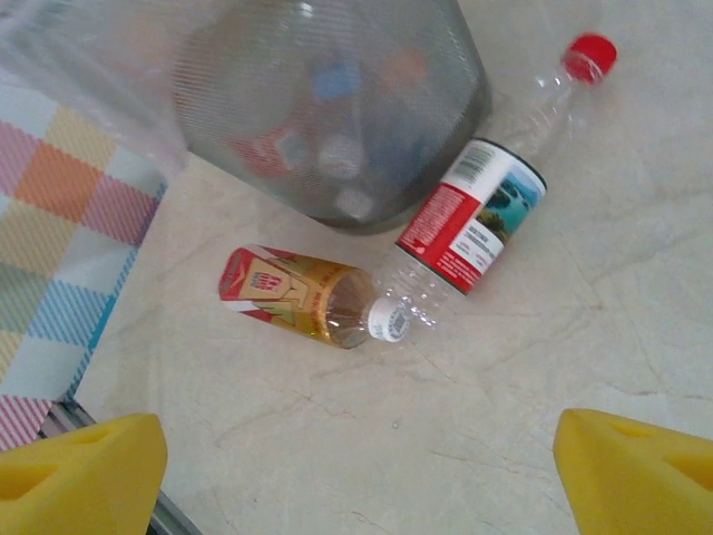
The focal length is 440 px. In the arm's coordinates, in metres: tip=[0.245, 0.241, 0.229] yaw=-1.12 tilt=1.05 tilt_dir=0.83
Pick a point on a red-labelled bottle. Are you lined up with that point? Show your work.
Red-labelled bottle: at (474, 217)
Where the gripper would land if lowered straight down: (565, 470)
Offset right in the picture ~ -0.012 m
Offset up in the picture ~ 0.147 m
Picture right, in the arm's axes = (cos(yaw), sin(yaw)) = (cos(-1.12), sin(-1.12)) = (0.436, -0.900)
Picture up, in the arm's axes = (-sin(yaw), cos(yaw)) = (0.900, 0.436)
Move = offset right * picture right + offset up * picture up = -0.012 * (0.436, -0.900) + 0.147 * (0.900, 0.436) = (0.127, 0.075) m
New position = tip + move = (0.245, 0.241) + (0.127, 0.075) = (0.372, 0.316) m
Length of the move = sqrt(0.127**2 + 0.075**2) = 0.147 m
Lined up (within 0.02 m)? 0.147 >= 0.02, so no
